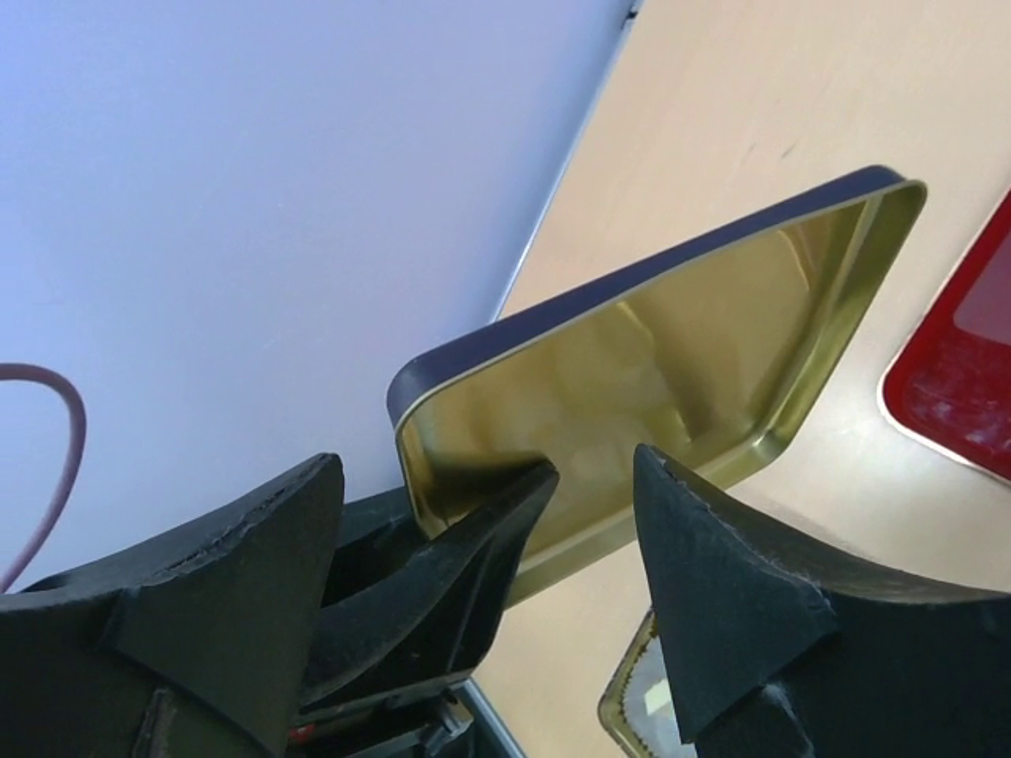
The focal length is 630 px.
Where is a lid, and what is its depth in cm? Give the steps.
Location: (700, 351)
Edges: (412, 503), (871, 299)
Span in the image = √((871 − 412)² + (503 − 299)²) = 502 px
Physical span ≈ 18.2 cm
Depth = focal length × physical span / span in the image = 630 × 18.2 / 502 = 22.8 cm
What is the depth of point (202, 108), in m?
0.522
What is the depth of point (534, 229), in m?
0.721
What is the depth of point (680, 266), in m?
0.171
